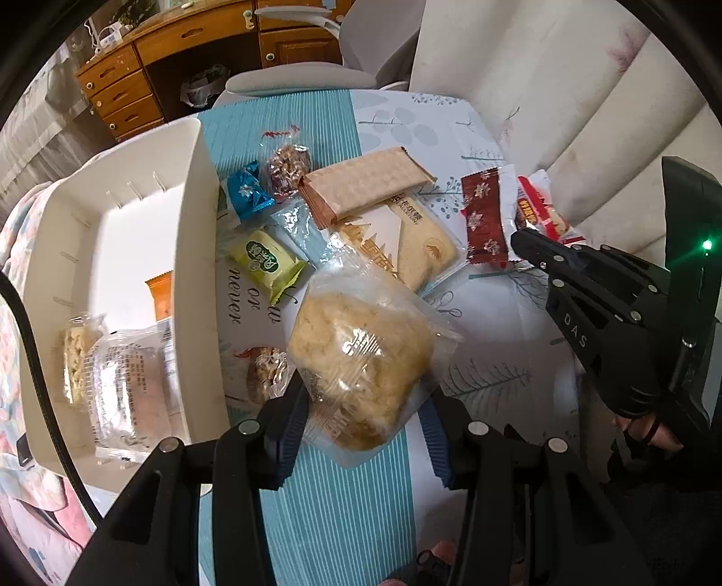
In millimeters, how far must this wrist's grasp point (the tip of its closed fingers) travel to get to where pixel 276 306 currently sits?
132

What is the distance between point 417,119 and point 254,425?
0.39 meters

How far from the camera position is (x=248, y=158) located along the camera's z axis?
10.68 inches

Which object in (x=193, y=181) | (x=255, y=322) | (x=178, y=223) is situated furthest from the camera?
(x=255, y=322)

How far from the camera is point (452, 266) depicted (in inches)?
9.96

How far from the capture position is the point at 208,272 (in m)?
0.21

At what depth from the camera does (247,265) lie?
0.741 feet

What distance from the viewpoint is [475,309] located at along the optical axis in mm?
254

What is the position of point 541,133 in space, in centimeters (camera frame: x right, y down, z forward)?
(21.6, -20.5, 23.0)

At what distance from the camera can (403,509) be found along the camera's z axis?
0.662ft

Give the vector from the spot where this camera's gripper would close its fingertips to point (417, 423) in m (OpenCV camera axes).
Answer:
(0.050, 0.067, 0.093)

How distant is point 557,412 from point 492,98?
0.44 metres

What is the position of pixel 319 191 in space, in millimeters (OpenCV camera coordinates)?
(-33, -95, 216)

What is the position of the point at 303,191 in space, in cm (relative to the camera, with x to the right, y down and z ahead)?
(-4.8, -9.7, 21.9)

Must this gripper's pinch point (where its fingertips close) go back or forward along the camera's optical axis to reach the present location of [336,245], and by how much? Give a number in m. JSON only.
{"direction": "forward", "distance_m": 0.093}

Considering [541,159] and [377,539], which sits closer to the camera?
[377,539]

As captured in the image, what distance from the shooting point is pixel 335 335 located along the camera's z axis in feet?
0.34

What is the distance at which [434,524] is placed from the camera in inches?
7.83

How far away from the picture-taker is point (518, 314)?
0.26 metres

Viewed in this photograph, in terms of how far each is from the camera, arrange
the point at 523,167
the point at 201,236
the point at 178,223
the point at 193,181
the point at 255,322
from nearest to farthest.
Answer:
the point at 178,223 → the point at 193,181 → the point at 201,236 → the point at 255,322 → the point at 523,167

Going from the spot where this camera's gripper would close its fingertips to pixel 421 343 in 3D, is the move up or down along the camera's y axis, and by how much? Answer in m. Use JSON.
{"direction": "up", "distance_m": 0.022}

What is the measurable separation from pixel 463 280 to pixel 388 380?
19.7cm

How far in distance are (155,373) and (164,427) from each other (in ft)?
0.15

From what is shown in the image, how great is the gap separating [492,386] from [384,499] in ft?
0.48

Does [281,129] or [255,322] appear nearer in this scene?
[255,322]

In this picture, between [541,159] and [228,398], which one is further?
[541,159]

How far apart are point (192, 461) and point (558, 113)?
39.2 cm
